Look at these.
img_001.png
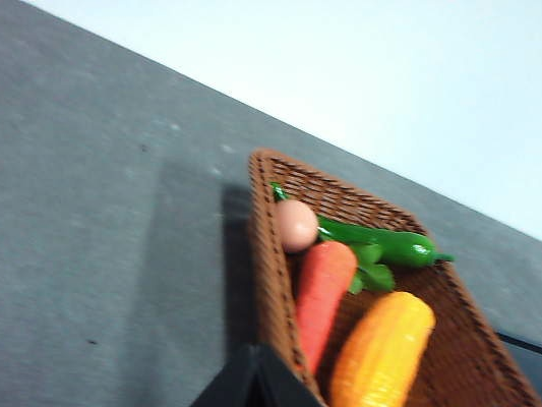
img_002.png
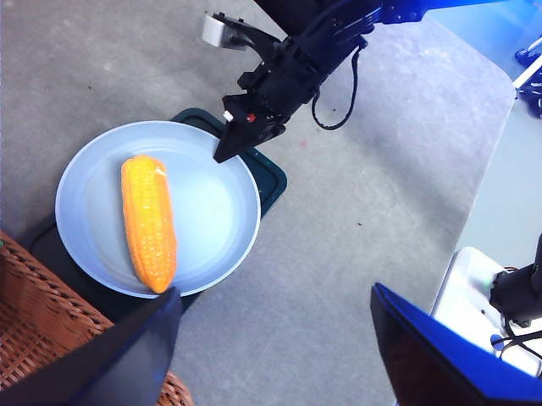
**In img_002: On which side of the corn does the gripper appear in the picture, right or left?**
Right

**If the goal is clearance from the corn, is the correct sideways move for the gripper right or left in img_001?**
Left

